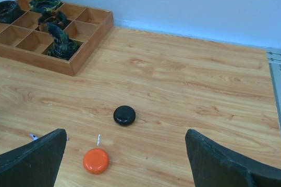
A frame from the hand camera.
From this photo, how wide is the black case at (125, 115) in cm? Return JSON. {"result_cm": 4.9}
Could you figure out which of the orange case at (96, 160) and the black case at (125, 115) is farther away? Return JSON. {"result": "black case"}
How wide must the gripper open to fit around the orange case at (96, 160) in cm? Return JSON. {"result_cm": 5.0}
